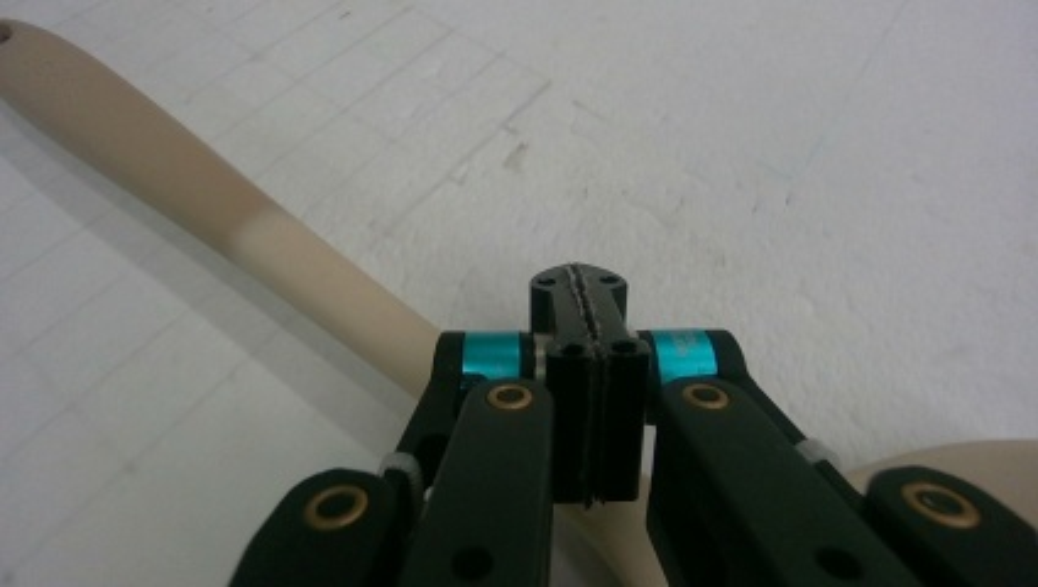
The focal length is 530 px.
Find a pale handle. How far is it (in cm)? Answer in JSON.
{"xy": [67, 91], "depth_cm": 13.9}
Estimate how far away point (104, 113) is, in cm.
13.8
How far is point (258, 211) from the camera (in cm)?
12.6
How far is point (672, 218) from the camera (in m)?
0.137
